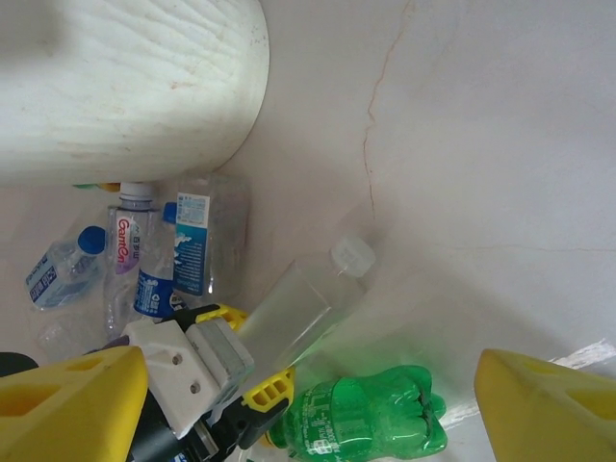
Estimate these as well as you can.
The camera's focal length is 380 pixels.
Estimate the distance between the camera and the bin at x=125, y=87. I need it in cm. Format: JSON
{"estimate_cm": 22.8}
what is distance of the point at x=187, y=43 to the camera
I need it in cm. Format: JSON
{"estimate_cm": 25.2}
What distance is there between the bin at x=125, y=87 and the point at x=379, y=51 in cm? Format: JSON
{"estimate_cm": 18.5}
Not the pixel distance, the real one: how far is the point at x=570, y=359 from the point at x=252, y=184 in cm? Format: JSON
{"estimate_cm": 28.4}
